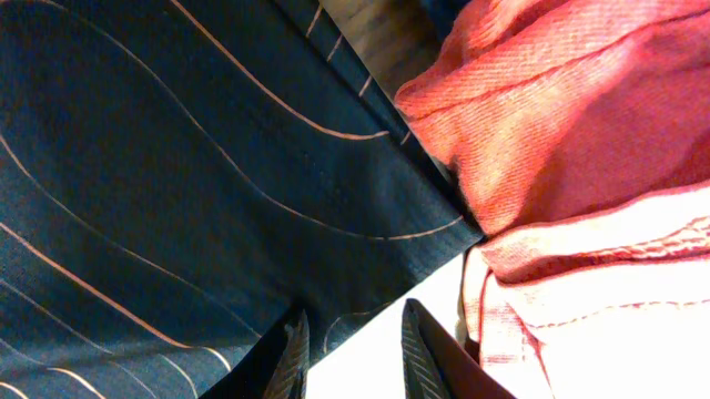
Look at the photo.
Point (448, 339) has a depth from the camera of 7.1 cm.
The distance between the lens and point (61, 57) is 7.3 cm.
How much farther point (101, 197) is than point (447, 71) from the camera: 2.4 cm.
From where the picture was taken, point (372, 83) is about 7.9 cm away.
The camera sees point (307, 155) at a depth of 8.6 cm.
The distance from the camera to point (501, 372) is 10.6 cm.
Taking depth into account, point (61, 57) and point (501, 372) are 13.5 cm apart.
